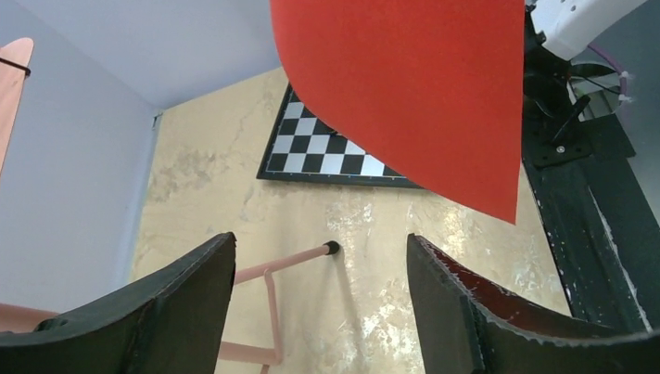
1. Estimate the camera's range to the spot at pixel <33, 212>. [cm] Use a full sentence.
The photo places the spot at pixel <33, 212> at a depth of 66.7 cm.
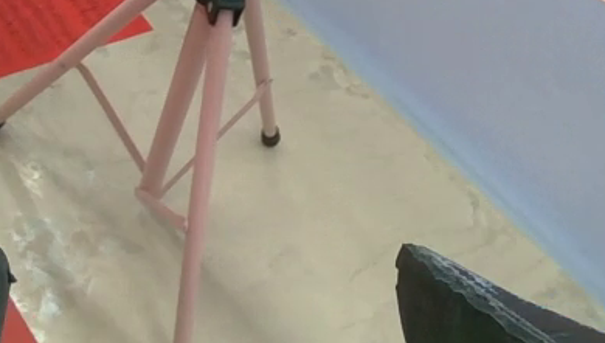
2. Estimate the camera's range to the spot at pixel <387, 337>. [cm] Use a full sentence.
The photo places the spot at pixel <387, 337> at a depth of 64.2 cm.
